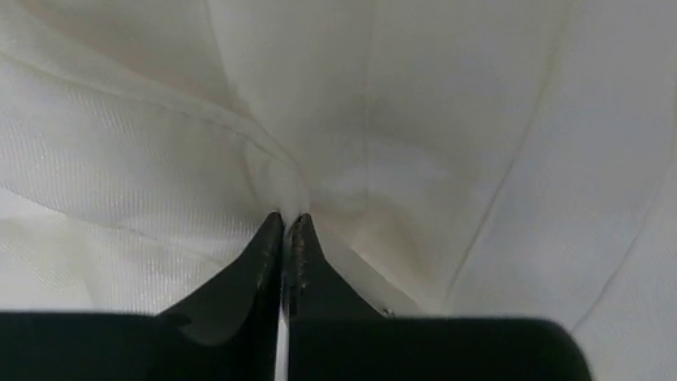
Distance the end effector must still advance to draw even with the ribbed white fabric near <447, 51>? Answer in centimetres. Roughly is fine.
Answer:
3
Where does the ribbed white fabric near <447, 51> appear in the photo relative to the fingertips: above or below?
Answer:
above
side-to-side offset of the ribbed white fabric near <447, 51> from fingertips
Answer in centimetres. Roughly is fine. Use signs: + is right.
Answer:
+4
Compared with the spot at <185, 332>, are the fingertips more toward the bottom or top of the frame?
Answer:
top
